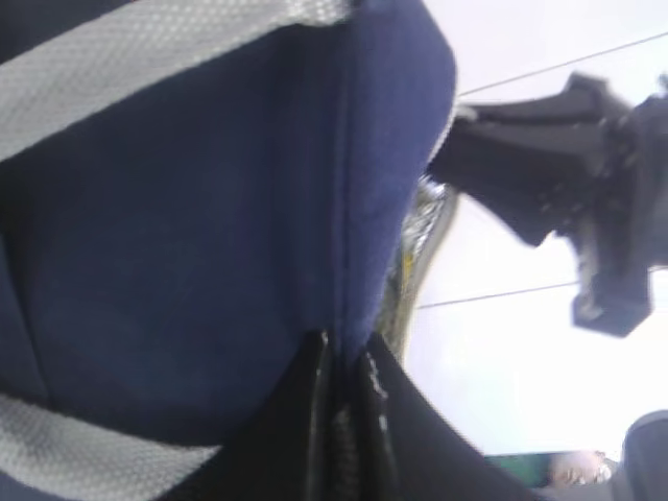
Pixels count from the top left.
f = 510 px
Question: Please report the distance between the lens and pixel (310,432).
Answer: 7.6 cm

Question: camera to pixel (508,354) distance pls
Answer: 83.7 cm

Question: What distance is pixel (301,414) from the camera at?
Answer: 8.1 cm

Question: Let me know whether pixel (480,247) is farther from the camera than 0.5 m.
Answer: yes

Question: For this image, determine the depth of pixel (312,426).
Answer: 7.8 cm

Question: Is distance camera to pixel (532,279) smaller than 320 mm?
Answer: no

